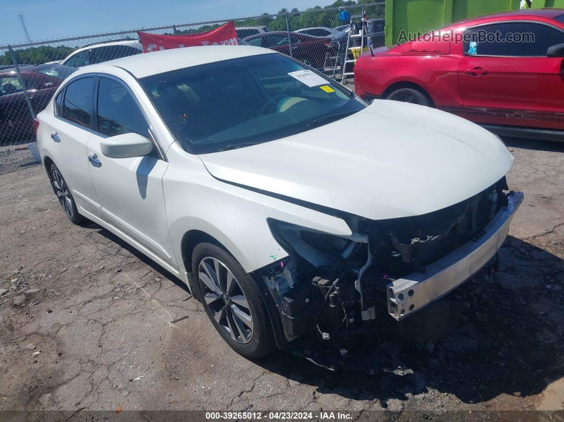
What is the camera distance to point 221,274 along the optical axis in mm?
2773

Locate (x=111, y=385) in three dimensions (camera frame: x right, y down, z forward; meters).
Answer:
(-1.07, 1.09, 2.87)

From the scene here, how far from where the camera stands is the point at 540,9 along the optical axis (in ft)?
19.4

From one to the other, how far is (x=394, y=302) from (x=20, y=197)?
6325mm

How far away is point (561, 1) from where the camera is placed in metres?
8.48

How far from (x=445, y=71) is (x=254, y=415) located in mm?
5210

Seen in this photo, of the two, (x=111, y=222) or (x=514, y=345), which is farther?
(x=111, y=222)

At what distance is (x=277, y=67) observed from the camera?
3930mm

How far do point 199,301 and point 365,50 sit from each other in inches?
371

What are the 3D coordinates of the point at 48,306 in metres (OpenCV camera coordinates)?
(-1.96, 0.80, 3.82)

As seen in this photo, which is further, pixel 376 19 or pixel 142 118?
pixel 376 19

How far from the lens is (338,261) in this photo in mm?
2418

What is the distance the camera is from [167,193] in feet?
9.78

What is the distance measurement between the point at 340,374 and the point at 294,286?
70 centimetres

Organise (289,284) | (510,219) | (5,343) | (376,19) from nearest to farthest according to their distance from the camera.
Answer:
(289,284), (510,219), (5,343), (376,19)

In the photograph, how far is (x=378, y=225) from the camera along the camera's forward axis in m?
2.35

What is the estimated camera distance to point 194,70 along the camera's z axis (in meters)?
3.54

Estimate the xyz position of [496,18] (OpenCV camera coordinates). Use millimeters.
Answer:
(2737, -2449, 5824)

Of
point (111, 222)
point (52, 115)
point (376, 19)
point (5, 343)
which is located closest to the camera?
point (5, 343)

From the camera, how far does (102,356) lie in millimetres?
3137

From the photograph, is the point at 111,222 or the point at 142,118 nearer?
the point at 142,118

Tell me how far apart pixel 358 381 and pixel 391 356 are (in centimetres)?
27

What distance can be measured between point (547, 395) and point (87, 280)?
3616 mm
